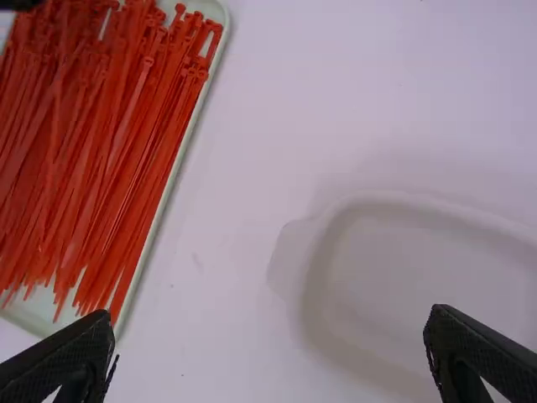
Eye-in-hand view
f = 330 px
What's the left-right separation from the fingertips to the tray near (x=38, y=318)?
left 239 millimetres
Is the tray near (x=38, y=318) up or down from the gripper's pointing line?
down
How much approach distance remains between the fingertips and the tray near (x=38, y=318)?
approx. 179 millimetres
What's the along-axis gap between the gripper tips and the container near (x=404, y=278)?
approx. 145 millimetres
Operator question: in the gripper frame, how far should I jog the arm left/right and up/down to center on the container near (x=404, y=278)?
right 108 millimetres / down 97 millimetres
